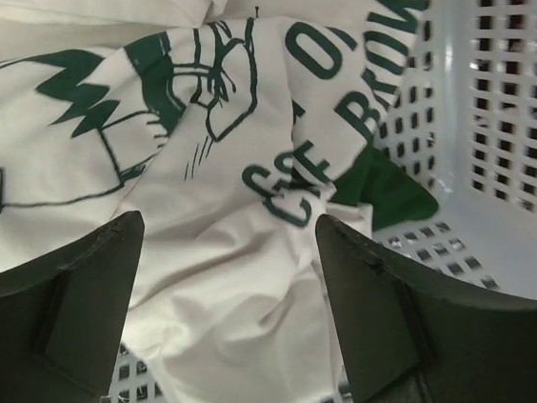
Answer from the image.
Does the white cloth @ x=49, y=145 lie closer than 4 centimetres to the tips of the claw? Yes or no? no
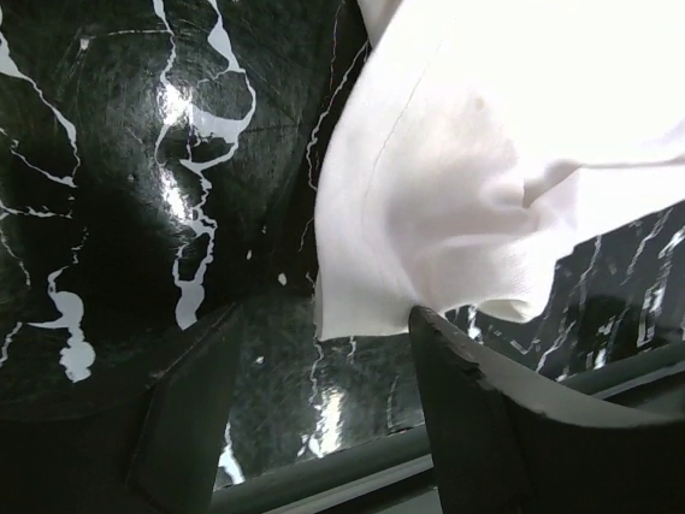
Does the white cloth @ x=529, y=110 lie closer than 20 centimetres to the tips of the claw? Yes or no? yes
